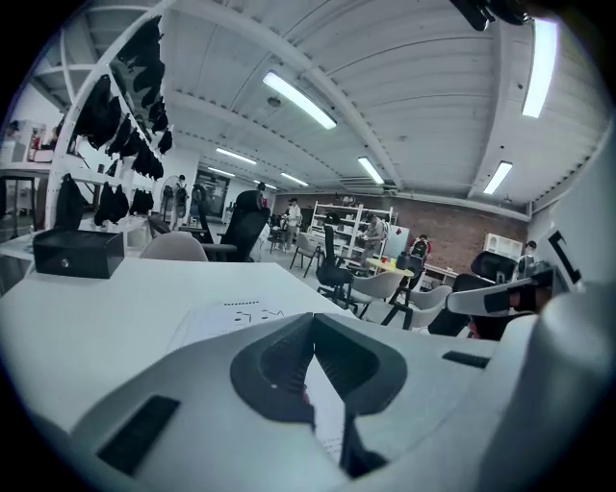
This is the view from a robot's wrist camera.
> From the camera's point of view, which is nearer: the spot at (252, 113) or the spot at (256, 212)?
spot at (256, 212)
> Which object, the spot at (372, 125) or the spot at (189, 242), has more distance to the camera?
spot at (372, 125)
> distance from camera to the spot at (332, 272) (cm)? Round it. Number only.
159
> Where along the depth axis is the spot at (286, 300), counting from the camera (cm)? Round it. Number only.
34
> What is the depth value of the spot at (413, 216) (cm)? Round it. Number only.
357
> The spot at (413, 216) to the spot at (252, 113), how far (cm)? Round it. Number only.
461
